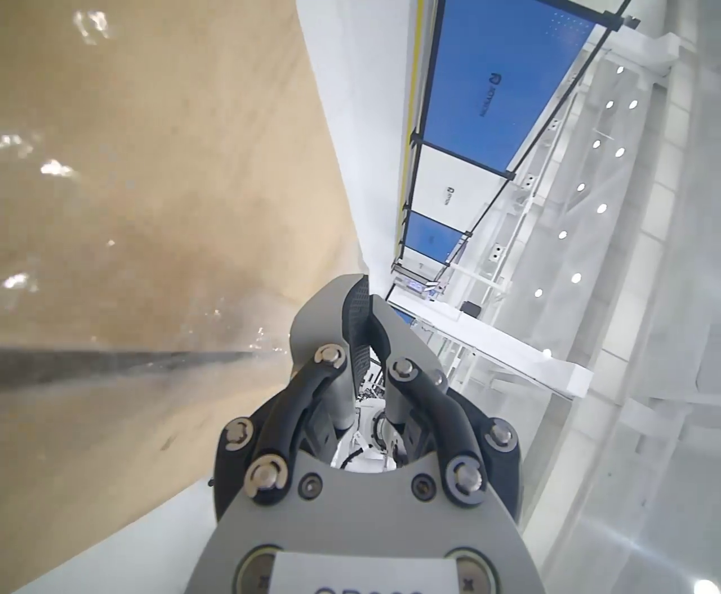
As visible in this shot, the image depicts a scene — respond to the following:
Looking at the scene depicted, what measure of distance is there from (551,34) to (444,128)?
3.685ft

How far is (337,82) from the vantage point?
1.335m

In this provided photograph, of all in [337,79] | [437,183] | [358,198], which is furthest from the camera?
[437,183]

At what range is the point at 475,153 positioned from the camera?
2577 mm

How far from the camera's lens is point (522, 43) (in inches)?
61.70

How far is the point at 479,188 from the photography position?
2954 millimetres

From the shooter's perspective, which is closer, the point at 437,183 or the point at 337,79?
the point at 337,79

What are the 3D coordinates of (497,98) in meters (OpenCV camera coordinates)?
(0.991, -1.530, 1.981)

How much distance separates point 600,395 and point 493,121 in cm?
558.7

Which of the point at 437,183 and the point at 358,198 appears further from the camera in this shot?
the point at 437,183

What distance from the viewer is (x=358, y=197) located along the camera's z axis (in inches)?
94.68

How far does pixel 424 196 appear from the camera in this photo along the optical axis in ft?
11.769

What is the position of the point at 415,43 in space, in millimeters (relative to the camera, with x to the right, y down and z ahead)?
(334, -1793, 1797)

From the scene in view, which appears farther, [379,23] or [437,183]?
[437,183]

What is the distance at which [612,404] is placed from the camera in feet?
16.037

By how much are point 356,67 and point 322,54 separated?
1.117 ft

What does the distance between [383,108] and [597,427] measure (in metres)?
6.424

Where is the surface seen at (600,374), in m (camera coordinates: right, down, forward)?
(4.541, 1.517, 5.038)

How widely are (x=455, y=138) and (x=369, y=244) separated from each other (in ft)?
4.963

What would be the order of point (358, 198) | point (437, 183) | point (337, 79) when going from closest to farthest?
point (337, 79)
point (358, 198)
point (437, 183)

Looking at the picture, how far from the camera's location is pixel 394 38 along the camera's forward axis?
61.67 inches

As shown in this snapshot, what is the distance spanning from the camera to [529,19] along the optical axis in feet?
4.698

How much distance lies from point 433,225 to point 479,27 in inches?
102.71
